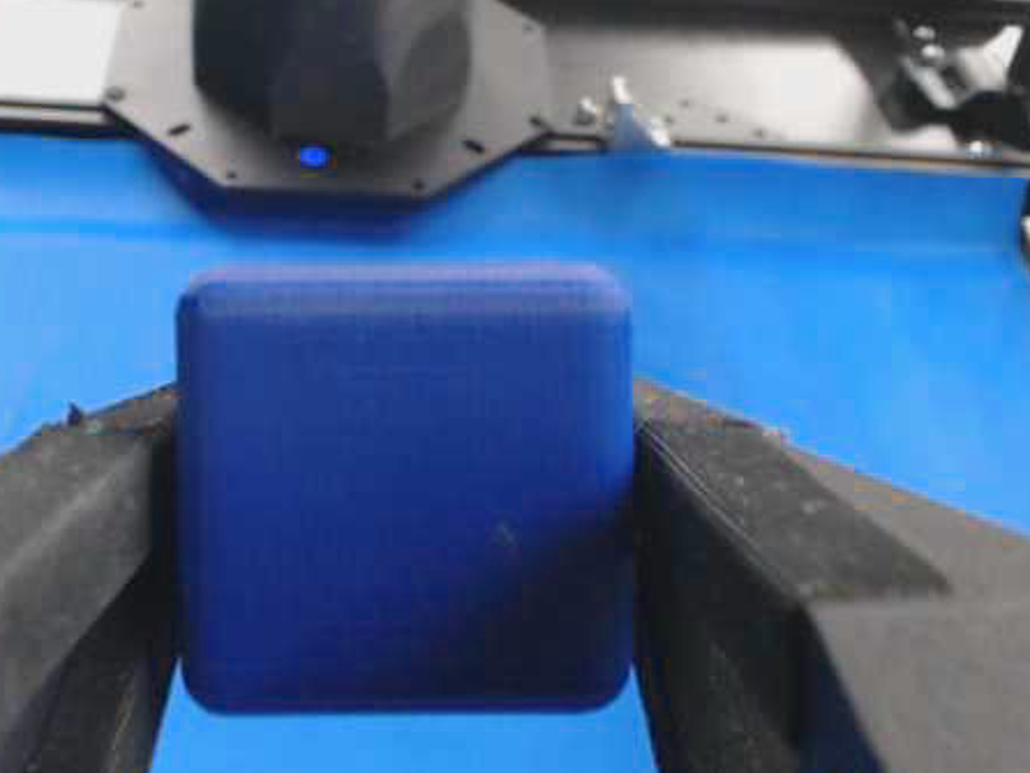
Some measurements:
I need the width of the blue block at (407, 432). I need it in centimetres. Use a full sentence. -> The blue block at (407, 432) has a width of 4.2 centimetres.
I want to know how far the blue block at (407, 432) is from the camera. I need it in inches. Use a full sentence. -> The blue block at (407, 432) is at a depth of 5.3 inches.
